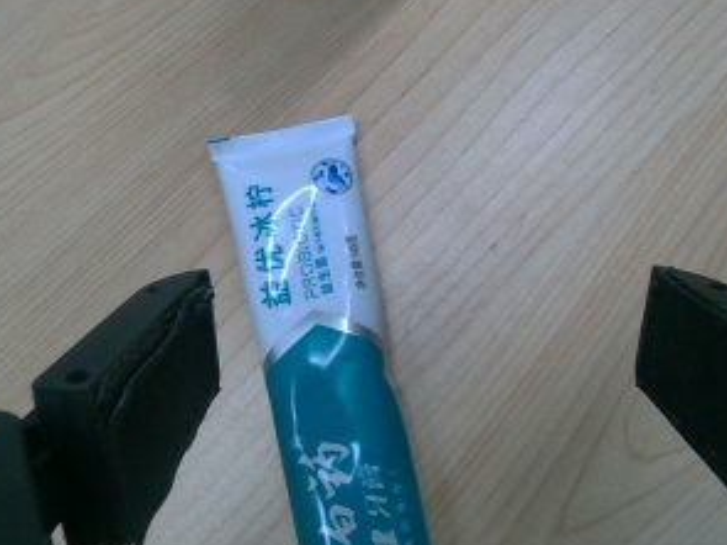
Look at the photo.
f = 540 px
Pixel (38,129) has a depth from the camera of 7.5 in.
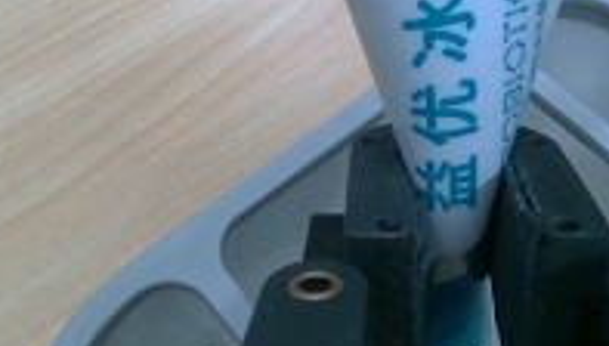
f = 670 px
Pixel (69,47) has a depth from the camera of 11.9 in.
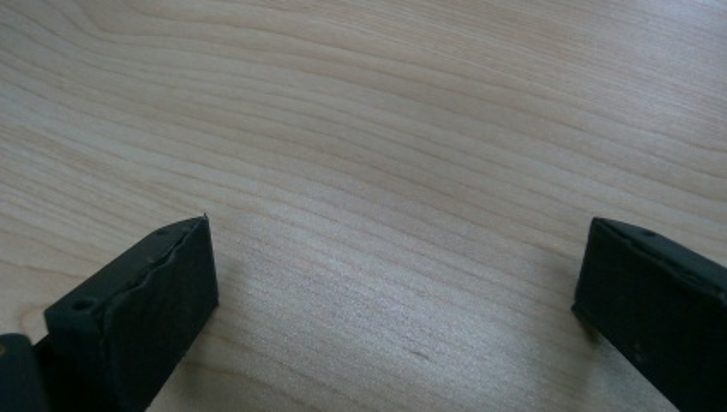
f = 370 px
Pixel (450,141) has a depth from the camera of 4.5 in.
